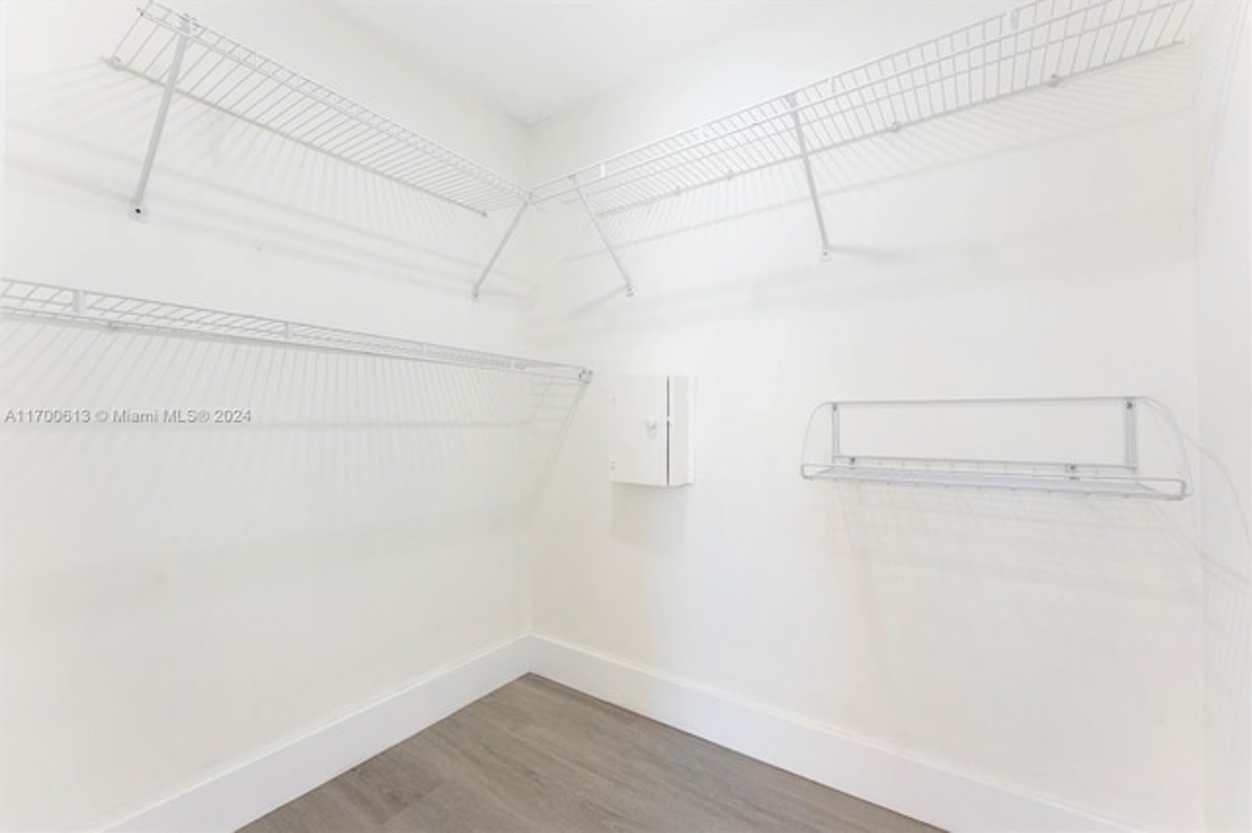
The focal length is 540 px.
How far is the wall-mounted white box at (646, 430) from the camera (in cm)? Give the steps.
Endpoints: (651, 374), (651, 486)
Physical span: about 38.3 cm
Apparent span = 486 - 374 = 112 px
Depth = focal length * physical span / apparent span = 540 * 38.3 / 112 = 184.7 cm
